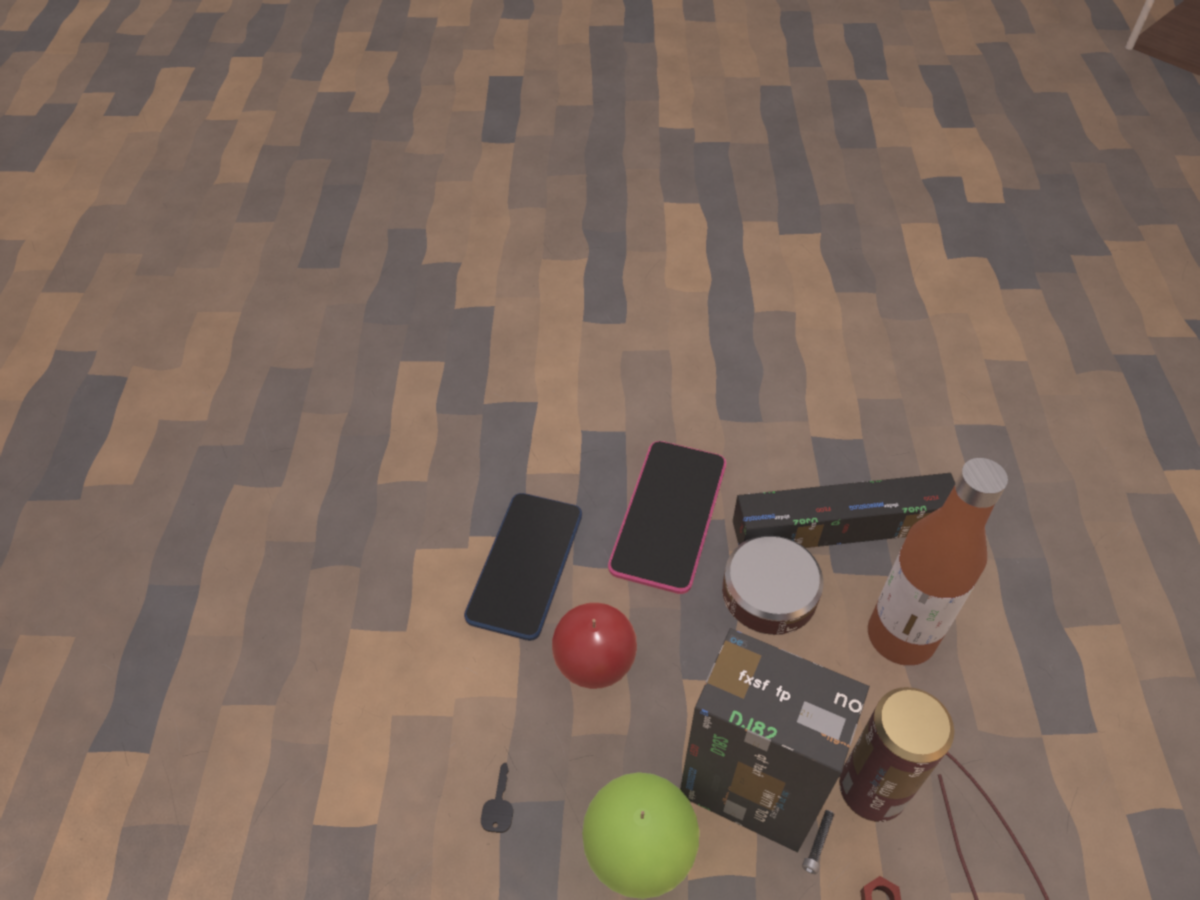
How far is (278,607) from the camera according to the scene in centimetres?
85.3

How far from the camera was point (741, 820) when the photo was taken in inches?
28.53

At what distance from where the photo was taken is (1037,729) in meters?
0.78

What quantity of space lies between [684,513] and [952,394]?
1.077 ft

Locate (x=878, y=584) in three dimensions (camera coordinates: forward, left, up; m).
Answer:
(0.864, -0.251, -0.121)

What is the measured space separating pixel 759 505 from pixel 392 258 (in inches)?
21.79

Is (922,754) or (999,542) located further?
(999,542)

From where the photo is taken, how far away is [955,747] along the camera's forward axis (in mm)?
772

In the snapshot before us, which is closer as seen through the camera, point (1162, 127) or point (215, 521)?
point (215, 521)

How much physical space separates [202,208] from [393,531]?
0.57 meters

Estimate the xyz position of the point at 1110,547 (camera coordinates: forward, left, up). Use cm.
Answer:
(88.7, -47.2, -9.0)

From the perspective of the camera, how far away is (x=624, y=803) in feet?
2.20

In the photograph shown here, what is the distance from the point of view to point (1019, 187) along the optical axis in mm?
1219

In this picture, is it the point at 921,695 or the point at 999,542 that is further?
the point at 999,542

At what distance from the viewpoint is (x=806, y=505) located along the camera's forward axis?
2.835 ft

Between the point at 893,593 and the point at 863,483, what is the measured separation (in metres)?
0.14

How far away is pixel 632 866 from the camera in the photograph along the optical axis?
653mm
